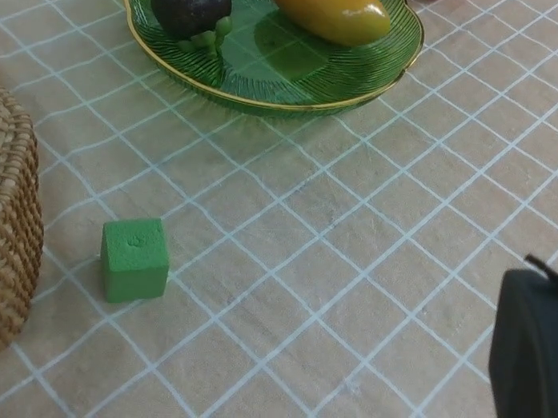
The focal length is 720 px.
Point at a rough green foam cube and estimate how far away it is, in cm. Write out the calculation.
Location: (135, 255)
Endpoints: (132, 219), (138, 299)
Span in pixels = √((138 - 132)² + (299 - 219)²) = 80 px
Physical span ≈ 4.8 cm
Distance = focal length · physical span / span in pixels = 720 · 4.8 / 80 = 43.2 cm
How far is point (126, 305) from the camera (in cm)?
43.3
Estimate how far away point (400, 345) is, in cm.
44.1
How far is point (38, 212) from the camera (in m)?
0.411
